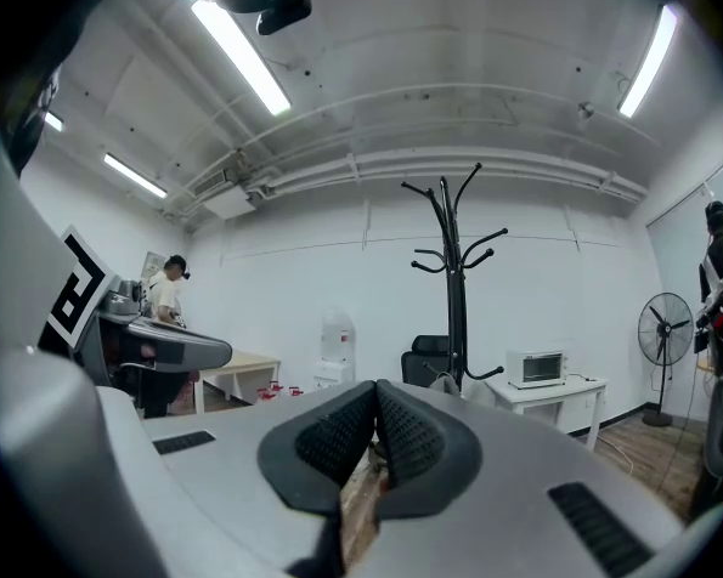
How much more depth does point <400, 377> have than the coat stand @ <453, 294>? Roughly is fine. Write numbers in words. one hundred seventeen centimetres
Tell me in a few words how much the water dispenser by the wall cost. Can't tell from the photo
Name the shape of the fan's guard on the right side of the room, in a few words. Round, like a circle
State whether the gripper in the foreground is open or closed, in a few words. Closed, tips touching
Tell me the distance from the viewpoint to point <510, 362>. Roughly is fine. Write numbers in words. one hundred fourteen centimetres
